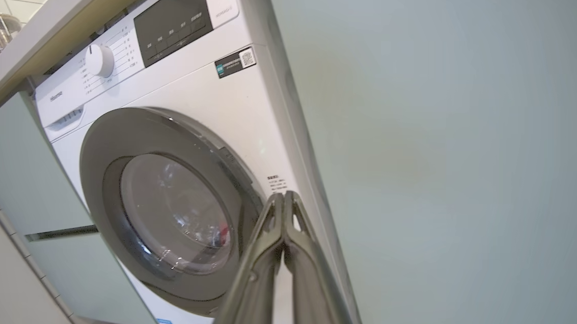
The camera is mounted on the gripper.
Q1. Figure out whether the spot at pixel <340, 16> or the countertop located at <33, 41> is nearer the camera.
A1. spot at pixel <340, 16>

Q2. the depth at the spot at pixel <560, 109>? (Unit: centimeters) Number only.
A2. 28.6

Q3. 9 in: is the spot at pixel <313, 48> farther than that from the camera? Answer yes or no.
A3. yes

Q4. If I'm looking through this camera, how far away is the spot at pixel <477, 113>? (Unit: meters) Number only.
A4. 0.311

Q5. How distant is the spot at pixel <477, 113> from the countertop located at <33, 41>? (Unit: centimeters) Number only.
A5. 78.6

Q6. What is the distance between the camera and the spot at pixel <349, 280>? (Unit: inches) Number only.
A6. 18.3

